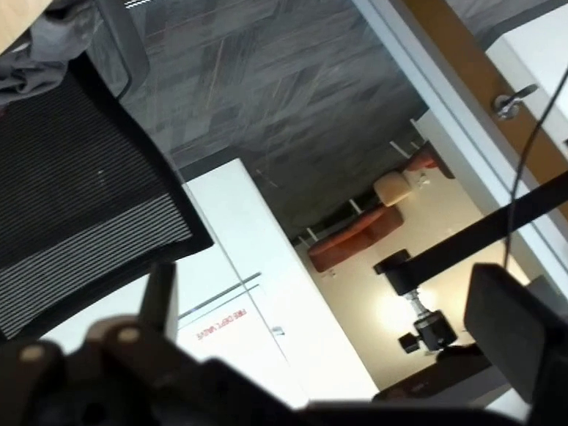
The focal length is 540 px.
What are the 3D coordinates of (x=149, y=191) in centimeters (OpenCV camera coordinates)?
(-25.3, -4.2, 99.0)

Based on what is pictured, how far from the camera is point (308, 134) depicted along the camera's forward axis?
4274 mm

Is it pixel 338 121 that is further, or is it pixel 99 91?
pixel 338 121

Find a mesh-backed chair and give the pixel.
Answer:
[62, 176]

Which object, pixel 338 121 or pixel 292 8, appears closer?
pixel 292 8

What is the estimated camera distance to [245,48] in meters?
2.59

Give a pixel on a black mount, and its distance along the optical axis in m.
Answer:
[460,246], 0.555 m

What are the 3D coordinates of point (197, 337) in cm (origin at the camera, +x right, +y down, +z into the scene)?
(-56.8, 81.7, 346.6)

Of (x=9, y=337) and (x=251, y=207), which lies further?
(x=251, y=207)

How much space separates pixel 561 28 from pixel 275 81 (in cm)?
297.9

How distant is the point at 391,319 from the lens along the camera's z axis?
5669 mm

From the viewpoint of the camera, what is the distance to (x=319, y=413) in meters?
0.09

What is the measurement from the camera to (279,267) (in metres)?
3.70

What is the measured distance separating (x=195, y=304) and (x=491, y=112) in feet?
7.64

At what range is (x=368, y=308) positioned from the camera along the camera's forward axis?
5673mm

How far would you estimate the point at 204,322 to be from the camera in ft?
11.50

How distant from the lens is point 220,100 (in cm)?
297.2

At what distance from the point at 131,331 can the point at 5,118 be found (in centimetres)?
106.6

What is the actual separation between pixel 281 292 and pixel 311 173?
1932mm
